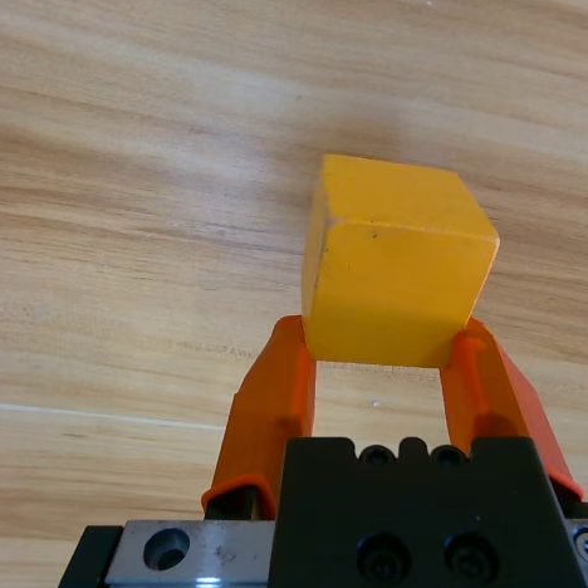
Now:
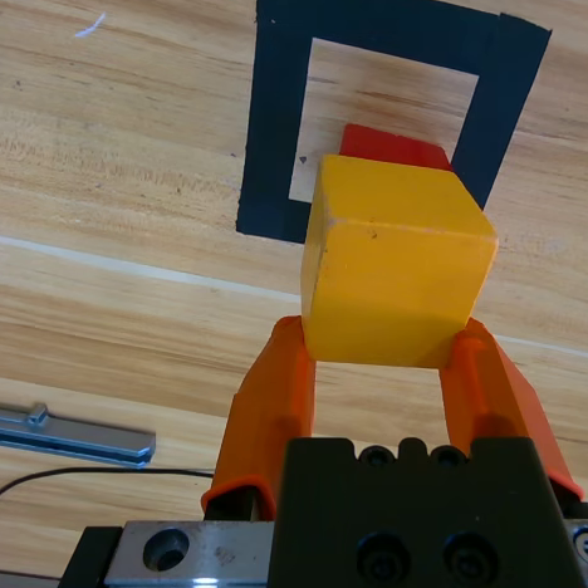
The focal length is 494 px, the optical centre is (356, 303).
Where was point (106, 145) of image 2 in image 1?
out of view
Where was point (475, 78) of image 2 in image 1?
out of view
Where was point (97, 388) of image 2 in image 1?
out of view
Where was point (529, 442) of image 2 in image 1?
on the gripper
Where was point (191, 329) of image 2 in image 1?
out of view
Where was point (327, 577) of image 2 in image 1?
on the gripper
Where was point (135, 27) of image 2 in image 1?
out of view
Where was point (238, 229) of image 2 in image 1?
out of view
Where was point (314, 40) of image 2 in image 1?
out of view
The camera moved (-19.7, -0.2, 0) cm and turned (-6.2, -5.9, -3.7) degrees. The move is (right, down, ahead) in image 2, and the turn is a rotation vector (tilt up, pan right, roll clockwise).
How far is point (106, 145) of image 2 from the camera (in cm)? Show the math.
In image 1: out of view, so can't triangulate
Depth ≈ 19.8 cm
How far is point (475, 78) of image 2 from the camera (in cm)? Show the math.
In image 1: out of view, so can't triangulate
Depth ≈ 18.1 cm
